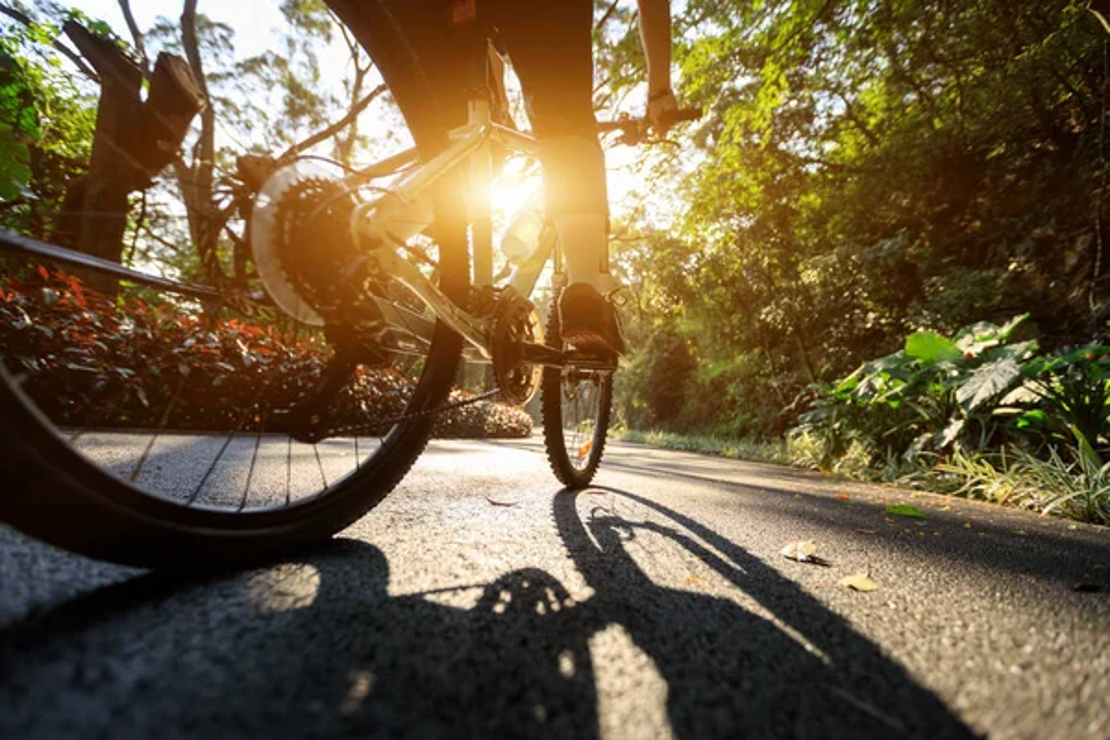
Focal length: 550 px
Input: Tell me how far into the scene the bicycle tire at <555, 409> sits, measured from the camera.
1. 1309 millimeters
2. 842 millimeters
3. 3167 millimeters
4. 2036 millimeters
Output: 1. 1309 millimeters
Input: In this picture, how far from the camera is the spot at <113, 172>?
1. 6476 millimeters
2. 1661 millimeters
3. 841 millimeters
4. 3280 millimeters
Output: 3. 841 millimeters
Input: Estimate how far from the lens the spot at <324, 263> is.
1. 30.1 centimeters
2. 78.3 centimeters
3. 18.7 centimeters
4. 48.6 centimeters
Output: 2. 78.3 centimeters
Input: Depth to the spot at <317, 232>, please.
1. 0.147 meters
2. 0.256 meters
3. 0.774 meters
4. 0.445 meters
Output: 3. 0.774 meters
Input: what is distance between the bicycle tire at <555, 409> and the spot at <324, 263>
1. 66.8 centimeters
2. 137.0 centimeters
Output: 1. 66.8 centimeters
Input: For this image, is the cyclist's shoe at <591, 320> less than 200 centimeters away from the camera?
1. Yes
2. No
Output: 1. Yes
